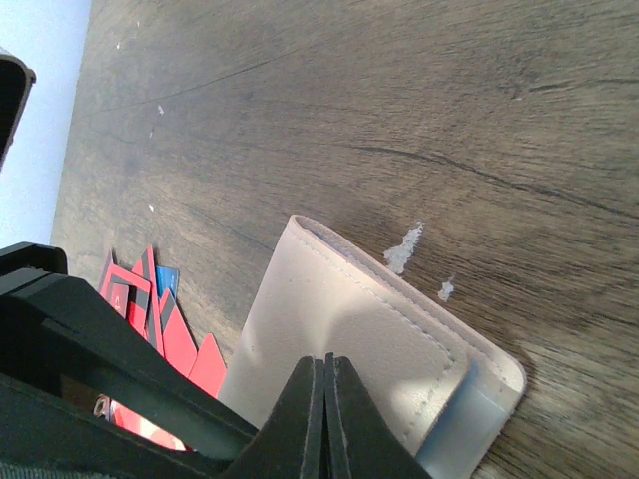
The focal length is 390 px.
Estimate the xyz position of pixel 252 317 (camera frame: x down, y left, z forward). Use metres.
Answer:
(0.026, 0.022, 0.130)

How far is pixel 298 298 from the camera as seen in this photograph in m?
0.113

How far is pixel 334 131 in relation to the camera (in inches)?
5.33

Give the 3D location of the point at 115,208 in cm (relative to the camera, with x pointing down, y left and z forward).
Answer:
(-2.7, 17.4, 33.3)

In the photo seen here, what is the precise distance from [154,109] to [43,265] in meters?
0.189

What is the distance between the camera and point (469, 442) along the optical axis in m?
0.083

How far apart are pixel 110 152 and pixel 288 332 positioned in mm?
338

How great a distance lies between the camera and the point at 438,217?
0.102 m

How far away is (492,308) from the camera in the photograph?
8.9 centimetres

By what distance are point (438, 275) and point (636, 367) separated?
43 millimetres

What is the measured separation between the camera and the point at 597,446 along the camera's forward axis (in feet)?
0.235

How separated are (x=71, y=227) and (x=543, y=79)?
0.524 m

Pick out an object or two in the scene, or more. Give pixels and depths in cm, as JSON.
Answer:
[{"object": "card holder", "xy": [349, 319], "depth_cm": 9.7}]

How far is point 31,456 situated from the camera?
69mm

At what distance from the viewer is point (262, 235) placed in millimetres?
161

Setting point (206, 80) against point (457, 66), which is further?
point (206, 80)

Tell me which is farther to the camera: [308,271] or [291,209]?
[291,209]

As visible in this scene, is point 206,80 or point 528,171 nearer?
point 528,171
